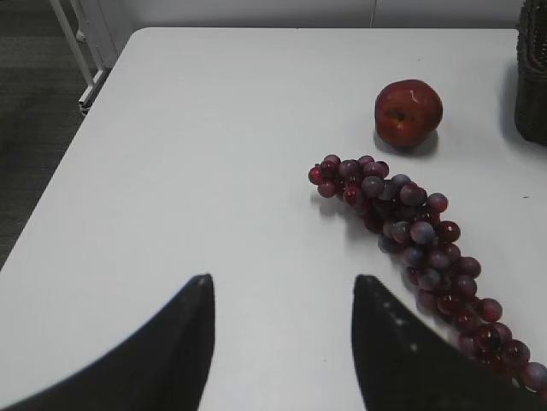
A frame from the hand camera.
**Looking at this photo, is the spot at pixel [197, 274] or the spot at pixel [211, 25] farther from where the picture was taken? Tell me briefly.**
That would be the spot at pixel [211, 25].

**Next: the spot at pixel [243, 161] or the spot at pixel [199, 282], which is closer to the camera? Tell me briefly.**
The spot at pixel [199, 282] is nearer.

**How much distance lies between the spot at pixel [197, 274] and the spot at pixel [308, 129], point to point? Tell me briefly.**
About 0.228 meters, straight-line.

